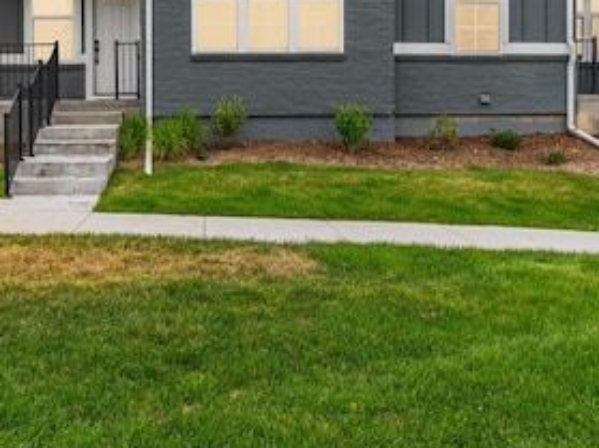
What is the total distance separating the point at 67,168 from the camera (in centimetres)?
902

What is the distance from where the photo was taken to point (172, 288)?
503 cm

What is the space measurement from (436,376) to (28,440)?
6.53 feet

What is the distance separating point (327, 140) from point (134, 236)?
586 cm

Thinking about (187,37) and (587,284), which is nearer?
(587,284)

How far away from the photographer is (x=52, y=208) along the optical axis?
7849mm

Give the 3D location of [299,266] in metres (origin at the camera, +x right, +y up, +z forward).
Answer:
(-0.03, -0.33, 5.84)

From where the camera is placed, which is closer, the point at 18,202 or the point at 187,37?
the point at 18,202

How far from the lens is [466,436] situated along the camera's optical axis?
126 inches

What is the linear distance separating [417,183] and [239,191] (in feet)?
8.06

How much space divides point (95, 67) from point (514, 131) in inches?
304

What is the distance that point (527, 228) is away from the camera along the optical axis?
814cm

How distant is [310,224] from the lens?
25.3 feet

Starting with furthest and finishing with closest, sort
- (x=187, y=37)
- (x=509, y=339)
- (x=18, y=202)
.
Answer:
(x=187, y=37), (x=18, y=202), (x=509, y=339)

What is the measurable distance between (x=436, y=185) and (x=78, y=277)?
565cm

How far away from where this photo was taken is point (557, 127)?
43.4 feet

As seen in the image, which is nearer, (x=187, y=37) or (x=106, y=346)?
(x=106, y=346)

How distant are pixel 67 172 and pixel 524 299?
6.06m

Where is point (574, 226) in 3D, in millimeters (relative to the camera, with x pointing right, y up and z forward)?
(2945, 30, 8324)

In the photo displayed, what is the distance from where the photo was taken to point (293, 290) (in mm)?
5154

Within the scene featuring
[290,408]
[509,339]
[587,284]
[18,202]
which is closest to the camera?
[290,408]

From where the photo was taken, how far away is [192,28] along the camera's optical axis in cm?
1105

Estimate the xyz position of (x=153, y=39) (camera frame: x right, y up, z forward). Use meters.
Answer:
(-2.36, 2.99, 10.87)
